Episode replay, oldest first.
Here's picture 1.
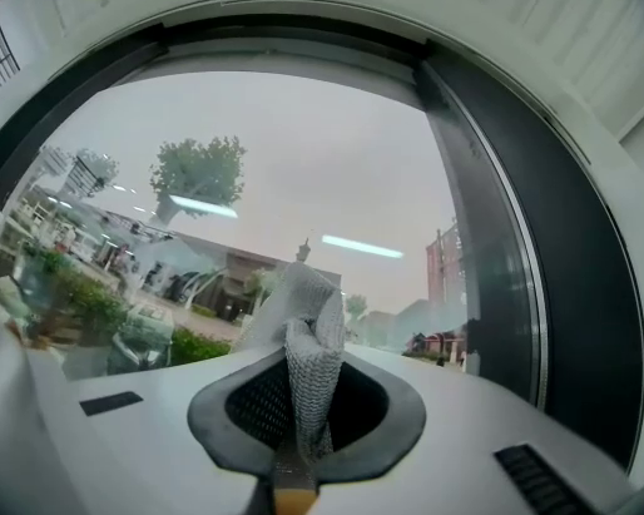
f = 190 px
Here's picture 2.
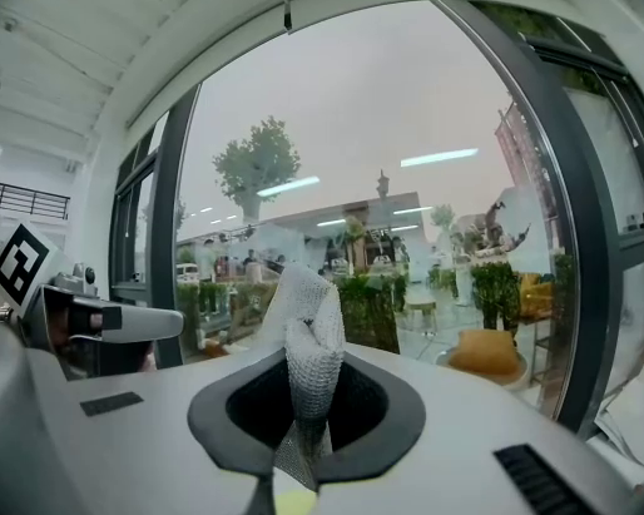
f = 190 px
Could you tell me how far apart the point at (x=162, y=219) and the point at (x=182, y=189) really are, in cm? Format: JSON {"answer_cm": 20.4}
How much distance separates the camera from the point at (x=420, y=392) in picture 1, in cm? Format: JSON {"answer_cm": 7.7}
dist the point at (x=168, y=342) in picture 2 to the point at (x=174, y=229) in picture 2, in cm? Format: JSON {"answer_cm": 54.7}
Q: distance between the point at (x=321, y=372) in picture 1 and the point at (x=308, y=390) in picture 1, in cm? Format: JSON {"answer_cm": 1.3}
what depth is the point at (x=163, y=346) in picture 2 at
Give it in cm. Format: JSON {"answer_cm": 67.8}
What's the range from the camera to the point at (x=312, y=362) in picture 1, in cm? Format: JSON {"answer_cm": 8.2}
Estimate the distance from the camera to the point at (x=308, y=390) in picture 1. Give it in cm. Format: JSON {"answer_cm": 8.4}
